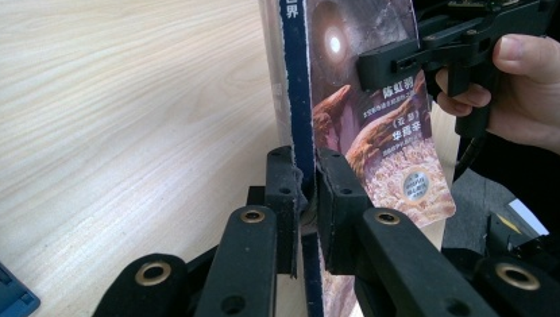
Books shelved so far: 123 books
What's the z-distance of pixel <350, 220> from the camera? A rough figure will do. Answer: About 8 centimetres
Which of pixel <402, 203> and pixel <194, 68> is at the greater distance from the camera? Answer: Pixel <194, 68>
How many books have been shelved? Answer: So far, 123 books have been shelved.
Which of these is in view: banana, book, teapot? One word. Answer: Book
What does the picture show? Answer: A black gripper holds a book upright over a light wooden table while a hand holds another black gripper against its cover.
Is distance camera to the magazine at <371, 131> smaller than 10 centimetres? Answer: No
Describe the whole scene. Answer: A book with a dark blue spine and a colorful cover with Chinese text stands between the jaws of a black gripper. A hand at the right holds a second black gripper by the book. Below is a light wood-grain surface, with a blue object at the lower left and a grey floor at the lower right.
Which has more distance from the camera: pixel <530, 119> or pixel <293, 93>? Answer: Pixel <530, 119>
